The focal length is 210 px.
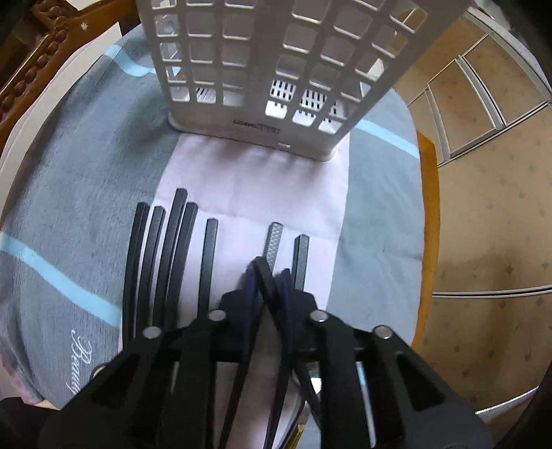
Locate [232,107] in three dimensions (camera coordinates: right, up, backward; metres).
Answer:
(-0.020, 0.068, -0.110)

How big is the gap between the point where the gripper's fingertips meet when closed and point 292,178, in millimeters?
65

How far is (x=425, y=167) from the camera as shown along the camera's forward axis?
167 mm

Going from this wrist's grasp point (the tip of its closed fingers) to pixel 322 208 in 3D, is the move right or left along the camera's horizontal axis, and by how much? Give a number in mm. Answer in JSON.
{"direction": "right", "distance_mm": 35}

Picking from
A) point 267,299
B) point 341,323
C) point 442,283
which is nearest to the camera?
point 341,323

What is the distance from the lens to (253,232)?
4.70 inches

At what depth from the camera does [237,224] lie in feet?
0.391

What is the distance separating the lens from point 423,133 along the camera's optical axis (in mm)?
580

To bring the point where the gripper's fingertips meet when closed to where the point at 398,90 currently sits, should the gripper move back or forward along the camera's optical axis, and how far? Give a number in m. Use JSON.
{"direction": "forward", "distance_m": 0.638}

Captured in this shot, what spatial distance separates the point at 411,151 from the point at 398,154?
2.0cm

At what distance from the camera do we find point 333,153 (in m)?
0.138

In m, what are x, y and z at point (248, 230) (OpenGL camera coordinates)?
(-0.010, -0.004, -0.119)

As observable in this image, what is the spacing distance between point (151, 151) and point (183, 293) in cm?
9.2

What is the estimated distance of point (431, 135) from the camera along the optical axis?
537mm

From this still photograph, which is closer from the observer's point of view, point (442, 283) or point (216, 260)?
point (216, 260)

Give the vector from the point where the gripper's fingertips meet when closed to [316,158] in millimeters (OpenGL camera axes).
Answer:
(34, 79, -6)

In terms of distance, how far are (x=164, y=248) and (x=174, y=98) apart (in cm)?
9.0

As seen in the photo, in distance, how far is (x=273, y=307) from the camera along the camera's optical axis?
107 mm

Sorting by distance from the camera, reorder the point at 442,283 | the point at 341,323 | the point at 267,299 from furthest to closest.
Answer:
the point at 442,283 > the point at 267,299 > the point at 341,323

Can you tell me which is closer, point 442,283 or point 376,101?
point 376,101

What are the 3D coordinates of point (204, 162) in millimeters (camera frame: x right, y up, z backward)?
(-39, 38, -124)

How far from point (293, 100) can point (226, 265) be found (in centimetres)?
9.7

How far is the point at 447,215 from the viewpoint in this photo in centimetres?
43.4

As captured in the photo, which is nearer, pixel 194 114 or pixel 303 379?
pixel 303 379

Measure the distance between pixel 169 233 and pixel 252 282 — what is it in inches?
2.11

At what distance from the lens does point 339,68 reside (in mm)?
73

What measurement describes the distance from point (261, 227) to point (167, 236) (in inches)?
2.14
